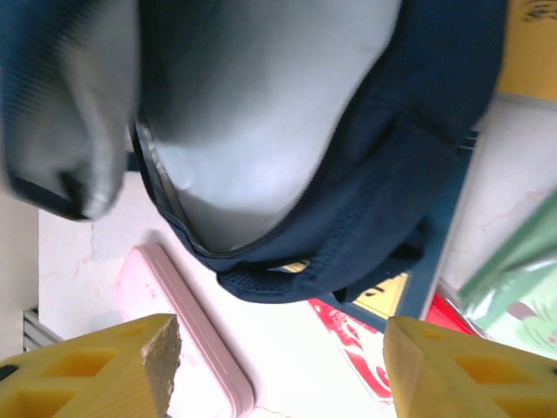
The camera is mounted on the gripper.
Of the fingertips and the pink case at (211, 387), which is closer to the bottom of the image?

the pink case at (211, 387)

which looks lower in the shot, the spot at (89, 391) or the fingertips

the spot at (89, 391)

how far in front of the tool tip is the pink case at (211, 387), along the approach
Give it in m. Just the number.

0.125

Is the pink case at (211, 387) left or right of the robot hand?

left

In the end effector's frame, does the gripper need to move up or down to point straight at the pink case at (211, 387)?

down

